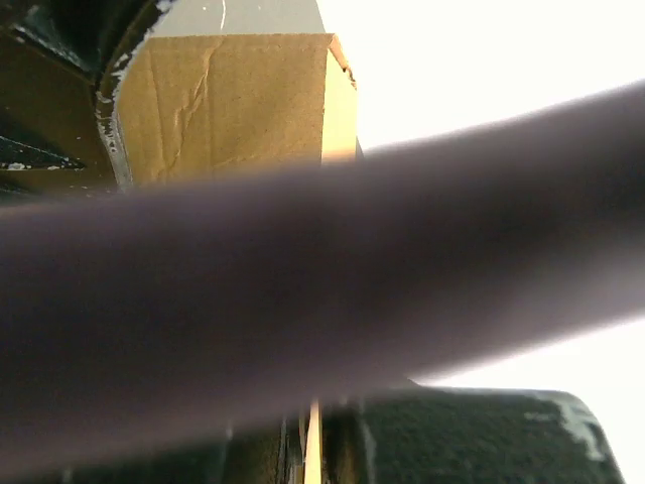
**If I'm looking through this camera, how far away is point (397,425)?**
approx. 31mm

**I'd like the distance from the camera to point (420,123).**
approx. 697mm

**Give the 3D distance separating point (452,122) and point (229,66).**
approx. 630mm

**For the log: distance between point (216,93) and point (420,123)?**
approx. 635mm

